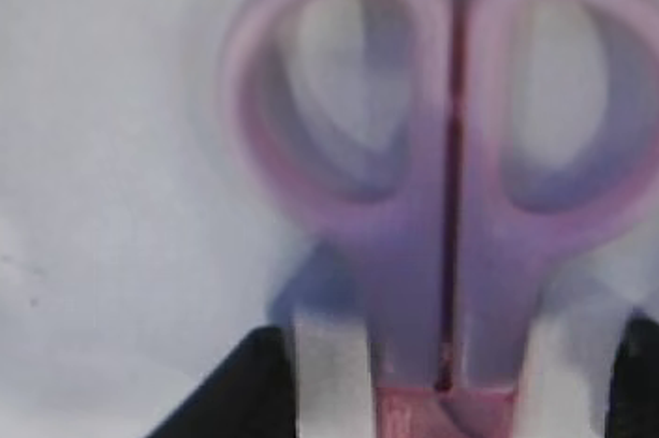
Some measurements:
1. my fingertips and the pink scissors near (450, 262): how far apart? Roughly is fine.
2 cm
